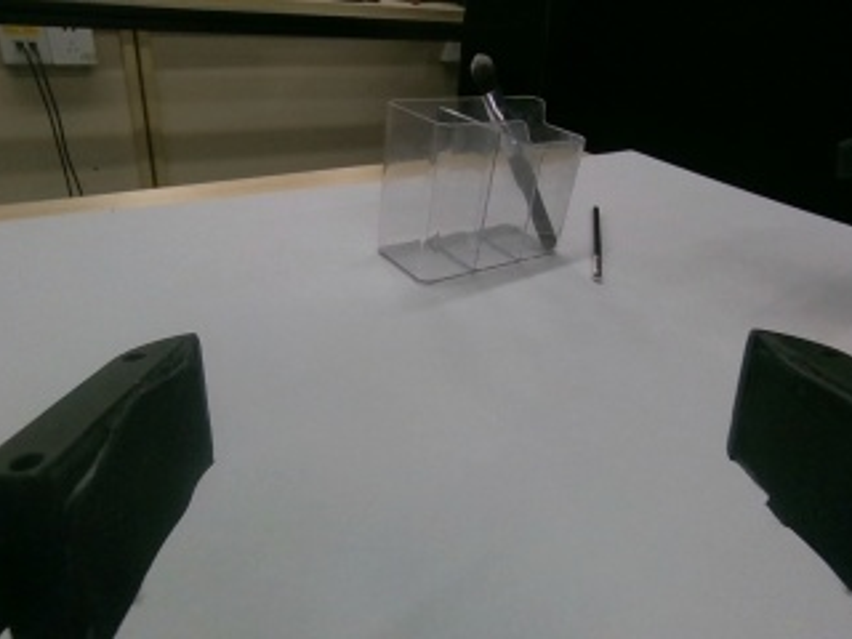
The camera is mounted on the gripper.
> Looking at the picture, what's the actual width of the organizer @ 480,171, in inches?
My estimate is 5.1 inches.
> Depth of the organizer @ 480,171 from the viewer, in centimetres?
Maybe 34.5 centimetres.
